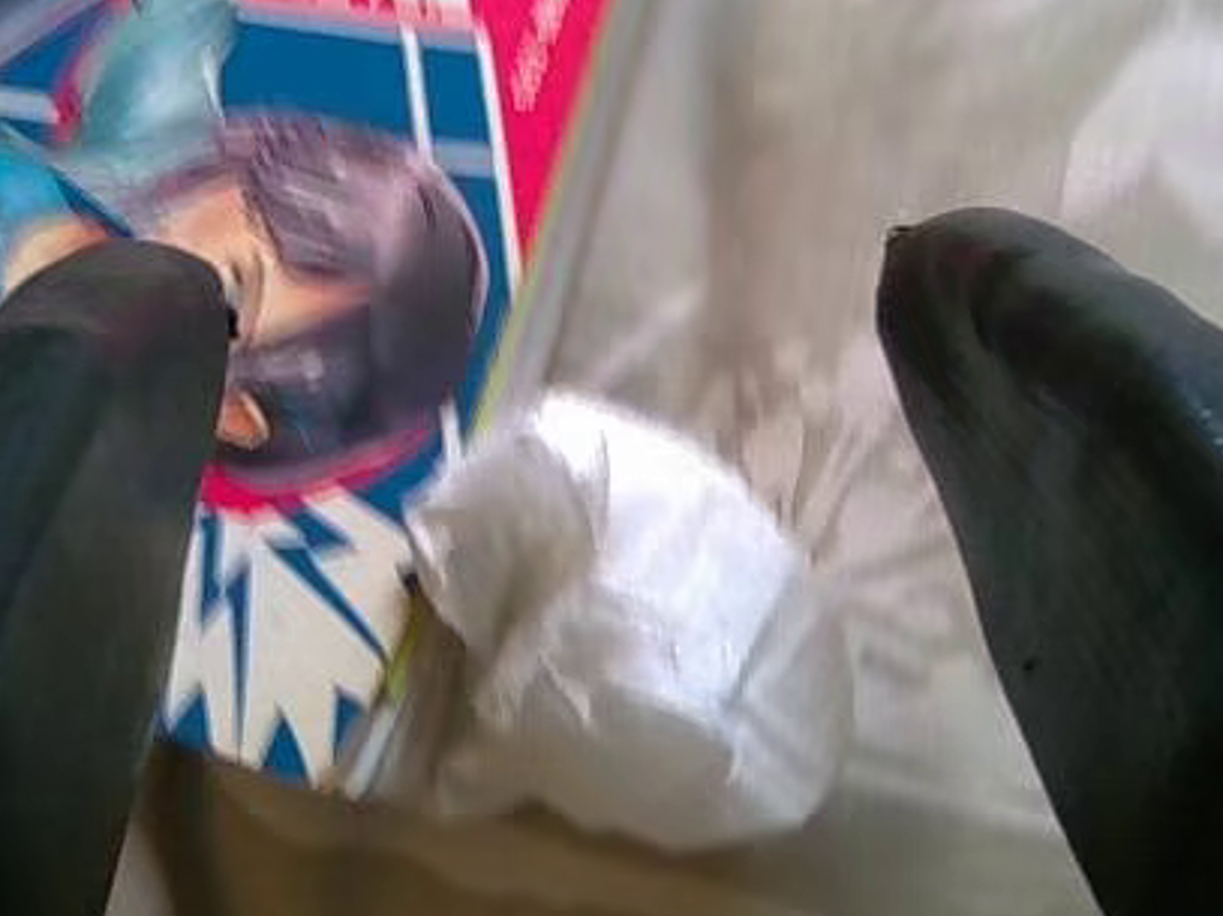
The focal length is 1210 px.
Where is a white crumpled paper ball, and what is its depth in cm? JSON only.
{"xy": [638, 626], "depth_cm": 12.0}
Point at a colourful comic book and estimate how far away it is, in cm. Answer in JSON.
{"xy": [52, 112], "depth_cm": 17.4}
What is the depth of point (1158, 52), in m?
0.16
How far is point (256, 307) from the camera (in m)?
0.16
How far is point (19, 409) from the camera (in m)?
0.06
